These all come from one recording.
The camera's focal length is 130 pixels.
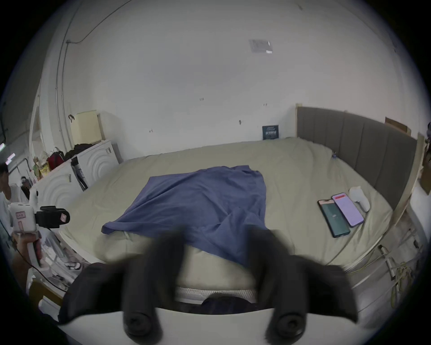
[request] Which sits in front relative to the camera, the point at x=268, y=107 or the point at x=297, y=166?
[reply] the point at x=297, y=166
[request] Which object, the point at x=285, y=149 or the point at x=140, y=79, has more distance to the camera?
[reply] the point at x=140, y=79
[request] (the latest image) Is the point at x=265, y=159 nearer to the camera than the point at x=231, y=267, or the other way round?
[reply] the point at x=231, y=267
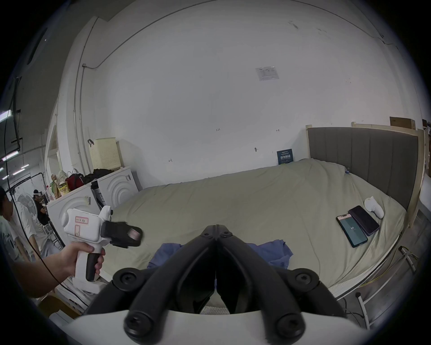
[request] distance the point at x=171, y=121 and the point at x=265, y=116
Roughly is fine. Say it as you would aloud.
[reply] one thousand twenty-six millimetres
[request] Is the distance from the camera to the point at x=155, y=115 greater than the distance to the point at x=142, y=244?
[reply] yes
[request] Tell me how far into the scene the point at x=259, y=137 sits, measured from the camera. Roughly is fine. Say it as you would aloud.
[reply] one thousand two hundred twenty-eight millimetres
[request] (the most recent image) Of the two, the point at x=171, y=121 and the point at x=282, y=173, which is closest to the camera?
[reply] the point at x=282, y=173
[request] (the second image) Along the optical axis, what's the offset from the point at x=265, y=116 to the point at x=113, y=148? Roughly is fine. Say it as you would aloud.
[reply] two hundred forty-five millimetres
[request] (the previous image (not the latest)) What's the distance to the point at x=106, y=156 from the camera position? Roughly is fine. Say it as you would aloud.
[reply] one thousand one hundred sixty millimetres
